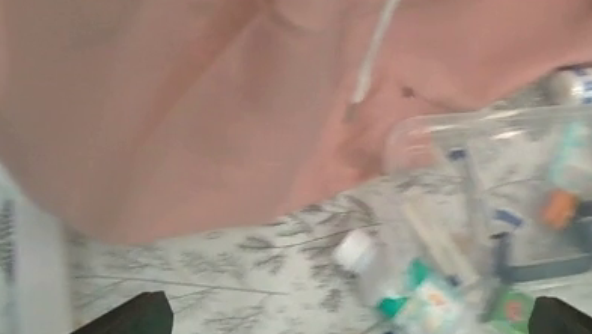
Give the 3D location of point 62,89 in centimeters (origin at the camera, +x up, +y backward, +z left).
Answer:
(2.4, -21.7, 7.4)

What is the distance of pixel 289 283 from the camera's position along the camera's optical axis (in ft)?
1.47

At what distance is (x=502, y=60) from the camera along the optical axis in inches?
19.43

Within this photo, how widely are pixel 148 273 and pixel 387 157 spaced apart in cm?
18.1

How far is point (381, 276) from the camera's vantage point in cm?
41.6

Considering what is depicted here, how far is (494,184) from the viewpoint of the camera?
1.623 ft

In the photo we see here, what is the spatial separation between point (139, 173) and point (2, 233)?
0.621 feet

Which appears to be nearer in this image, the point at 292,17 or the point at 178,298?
the point at 292,17

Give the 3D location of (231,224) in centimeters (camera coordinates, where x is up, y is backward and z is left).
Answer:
(-3.6, -39.9, 3.8)

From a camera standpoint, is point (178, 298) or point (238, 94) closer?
point (238, 94)

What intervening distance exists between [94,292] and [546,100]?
37.8 centimetres

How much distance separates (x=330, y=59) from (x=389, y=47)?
149mm

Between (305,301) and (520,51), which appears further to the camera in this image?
(520,51)

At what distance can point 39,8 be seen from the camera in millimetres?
173

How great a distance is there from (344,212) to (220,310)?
4.45 inches

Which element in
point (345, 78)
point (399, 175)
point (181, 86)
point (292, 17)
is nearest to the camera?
point (292, 17)

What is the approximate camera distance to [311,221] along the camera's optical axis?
1.541 feet

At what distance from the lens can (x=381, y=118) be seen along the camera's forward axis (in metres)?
0.44

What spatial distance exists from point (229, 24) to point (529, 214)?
12.81 inches

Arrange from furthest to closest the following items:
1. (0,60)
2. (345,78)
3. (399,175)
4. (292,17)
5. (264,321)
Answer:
(399,175) > (264,321) > (345,78) > (292,17) > (0,60)

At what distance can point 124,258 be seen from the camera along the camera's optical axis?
448 mm

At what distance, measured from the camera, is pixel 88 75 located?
22.8 cm

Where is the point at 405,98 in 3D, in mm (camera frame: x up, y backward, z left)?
(46, -439, -75)
